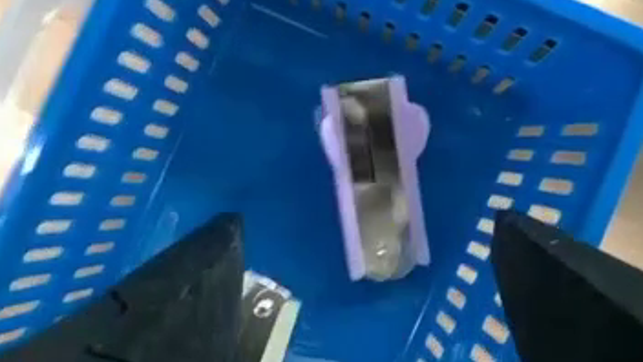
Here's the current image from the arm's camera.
1. With a tolerance of 0.03 m, is the gripper pointed at the blue basket seen at (550, 41)? True or false?
false
2. Is the gripper going to be short of the lilac remover seen at (369, 176) even after moving 0.019 m in the direction it points? True or false?
true
3. how far ahead along the gripper direction is the blue basket seen at (550, 41)
approx. 0.033 m
